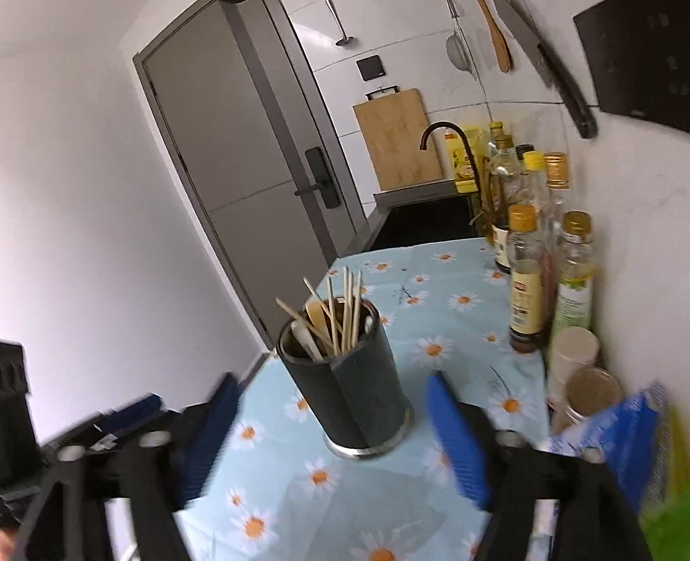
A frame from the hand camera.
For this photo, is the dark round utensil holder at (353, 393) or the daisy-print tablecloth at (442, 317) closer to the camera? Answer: the dark round utensil holder
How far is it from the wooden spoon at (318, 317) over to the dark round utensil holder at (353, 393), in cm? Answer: 10.0 cm
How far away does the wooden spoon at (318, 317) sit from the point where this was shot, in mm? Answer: 345 mm
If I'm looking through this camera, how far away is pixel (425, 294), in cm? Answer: 59.0 cm
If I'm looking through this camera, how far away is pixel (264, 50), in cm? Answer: 103.4 cm
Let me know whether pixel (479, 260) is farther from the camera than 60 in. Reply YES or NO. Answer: NO
